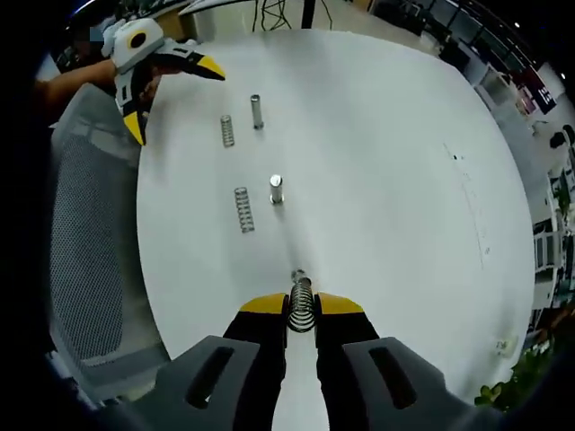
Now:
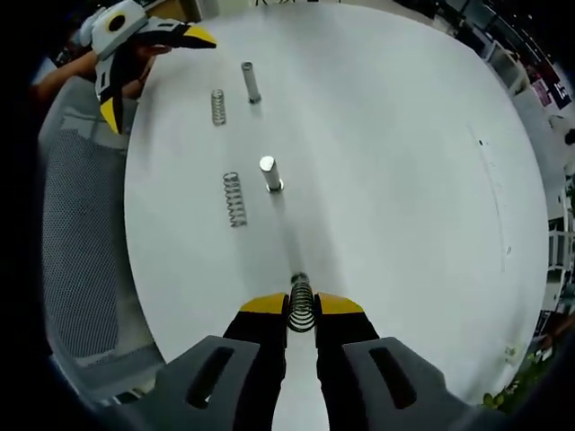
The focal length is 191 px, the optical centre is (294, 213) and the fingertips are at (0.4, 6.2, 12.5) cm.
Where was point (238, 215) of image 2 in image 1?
[247, 222]
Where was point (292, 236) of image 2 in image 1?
[292, 243]
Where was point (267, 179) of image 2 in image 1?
[272, 192]
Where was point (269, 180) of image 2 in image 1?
[273, 193]
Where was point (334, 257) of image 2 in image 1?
[328, 261]
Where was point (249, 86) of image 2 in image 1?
[255, 115]
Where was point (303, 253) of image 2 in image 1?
[301, 258]
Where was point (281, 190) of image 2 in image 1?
[282, 202]
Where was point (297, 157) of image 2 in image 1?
[295, 175]
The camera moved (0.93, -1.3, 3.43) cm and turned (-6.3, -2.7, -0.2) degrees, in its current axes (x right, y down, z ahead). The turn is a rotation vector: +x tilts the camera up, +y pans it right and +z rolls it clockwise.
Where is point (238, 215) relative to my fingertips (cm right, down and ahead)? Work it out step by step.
Same point in image 1: (247, 222)
Lens distortion: too large to triangulate
Depth by eye ≈ 17.9 cm
Right of the camera ≈ -5.4 cm
Down from the camera ≈ 0.1 cm
From the fingertips = (right, down, depth) - fingertips = (-5.4, 0.1, 17.9) - (0.4, 6.2, 12.5) = (-5.8, -6.1, 5.4) cm
Is that point where the fingertips would close? no
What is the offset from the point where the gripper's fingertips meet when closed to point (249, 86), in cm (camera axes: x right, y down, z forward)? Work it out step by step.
Same point in image 1: (255, 115)
Lens distortion: too large to triangulate
Depth by eye ≈ 17.0 cm
Right of the camera ≈ -4.9 cm
Down from the camera ≈ -13.8 cm
From the fingertips = (right, down, depth) - fingertips = (-4.9, -13.8, 17.0) - (0.4, 6.2, 12.5) = (-5.3, -20.0, 4.5) cm
Is that point where the fingertips would close? no
